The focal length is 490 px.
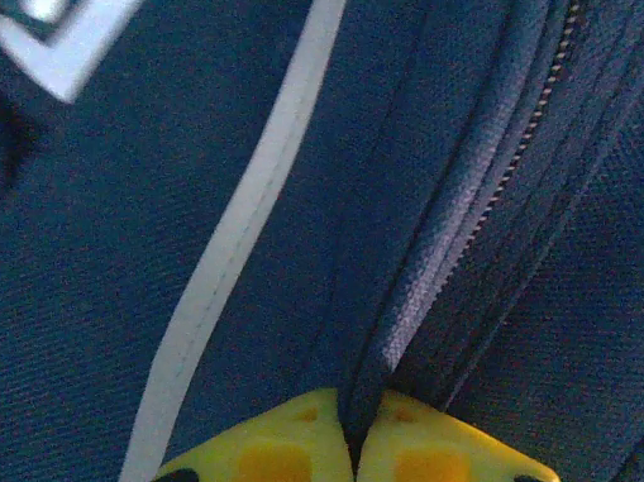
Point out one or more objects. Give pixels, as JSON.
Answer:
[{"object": "zip", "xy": [513, 165]}]

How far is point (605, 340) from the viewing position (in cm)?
8.9

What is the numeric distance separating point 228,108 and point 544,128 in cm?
8.4

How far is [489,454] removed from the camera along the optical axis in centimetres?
6.6

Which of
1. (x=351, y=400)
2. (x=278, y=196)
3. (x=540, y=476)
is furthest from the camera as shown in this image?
(x=278, y=196)

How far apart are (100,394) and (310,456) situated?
0.092 meters

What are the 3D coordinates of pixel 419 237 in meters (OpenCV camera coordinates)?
(0.016, -0.001, 0.083)

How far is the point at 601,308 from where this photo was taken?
91 mm

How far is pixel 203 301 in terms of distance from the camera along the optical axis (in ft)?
0.432

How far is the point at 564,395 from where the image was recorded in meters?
0.092

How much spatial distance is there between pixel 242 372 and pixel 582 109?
0.099 metres

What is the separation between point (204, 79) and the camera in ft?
0.468

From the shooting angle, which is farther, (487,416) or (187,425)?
(187,425)

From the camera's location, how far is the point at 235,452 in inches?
2.71

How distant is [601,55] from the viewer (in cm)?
8.7

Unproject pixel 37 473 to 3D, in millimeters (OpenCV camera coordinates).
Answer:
(-80, 66, 142)

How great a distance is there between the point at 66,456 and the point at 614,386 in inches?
5.53

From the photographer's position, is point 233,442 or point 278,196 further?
point 278,196
